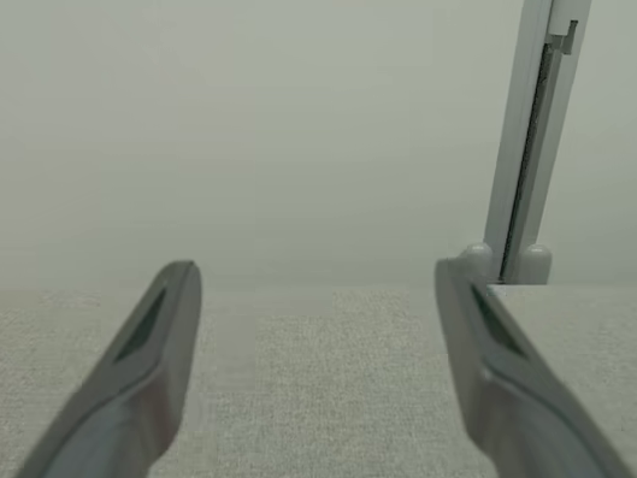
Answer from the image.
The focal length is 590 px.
The grey post at pixel 549,30 lies at roughly 629 mm from the camera.
The distance from the camera to the spot at 523,6 is 610 mm.
For the spot at 532,105 versus the spot at 72,347, the deeper object is the spot at 532,105.
The distance from the camera to the spot at 95,322 is 359 mm.
Measured from the camera, the spot at 230,344 is 333 mm away.
The distance between the lens and the spot at 45,39 is 614 mm.
The distance from the camera to the spot at 399,77 is 640 mm.
